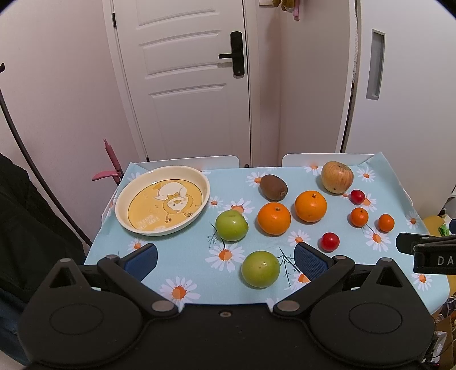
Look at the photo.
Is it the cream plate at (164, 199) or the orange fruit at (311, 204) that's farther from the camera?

cream plate

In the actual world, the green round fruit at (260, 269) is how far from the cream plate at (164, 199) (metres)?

0.266

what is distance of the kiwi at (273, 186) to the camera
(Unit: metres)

0.408

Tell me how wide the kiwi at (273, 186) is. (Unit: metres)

0.061

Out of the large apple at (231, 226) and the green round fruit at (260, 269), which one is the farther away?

large apple

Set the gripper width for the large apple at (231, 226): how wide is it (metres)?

0.048

